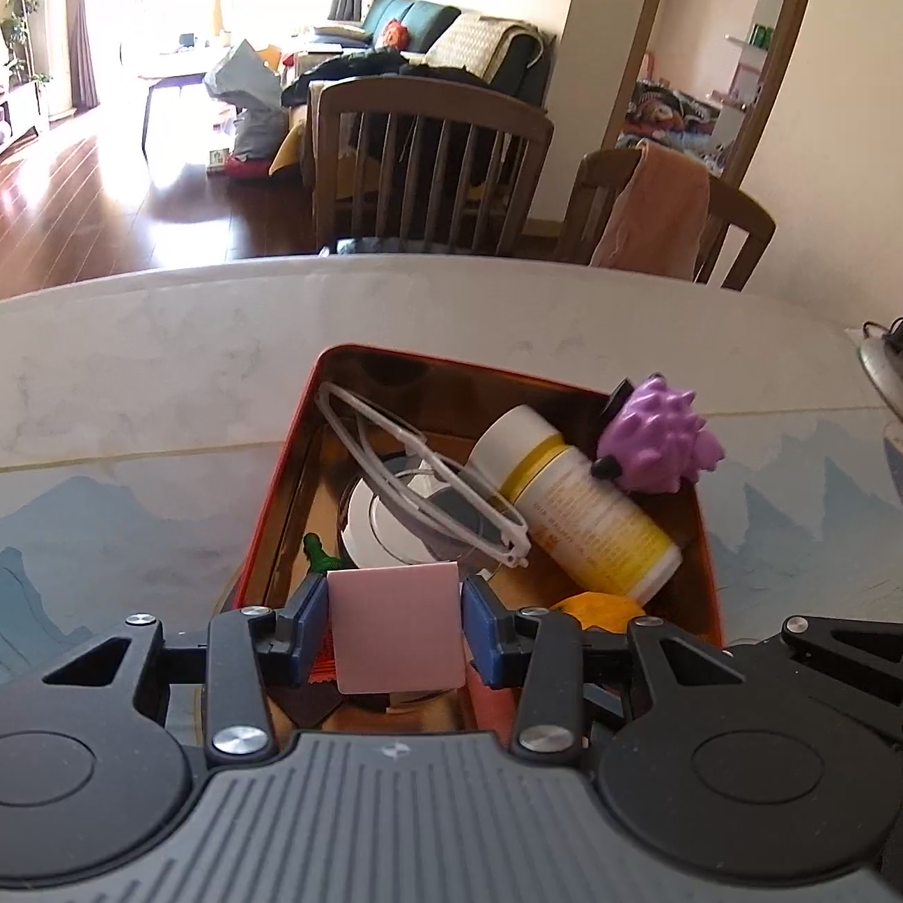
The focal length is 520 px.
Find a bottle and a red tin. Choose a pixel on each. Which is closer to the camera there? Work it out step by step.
Bottle: pixel (580, 496), depth ≈ 21.2 cm
Red tin: pixel (704, 578), depth ≈ 18.8 cm
Comparison: 18.8 < 21.2
Closer: red tin
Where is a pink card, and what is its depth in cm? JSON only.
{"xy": [396, 635], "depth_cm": 14.9}
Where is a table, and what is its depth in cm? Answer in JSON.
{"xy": [86, 387], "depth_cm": 28.2}
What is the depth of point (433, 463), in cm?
20.7
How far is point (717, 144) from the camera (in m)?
2.262
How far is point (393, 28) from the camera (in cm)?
202.8
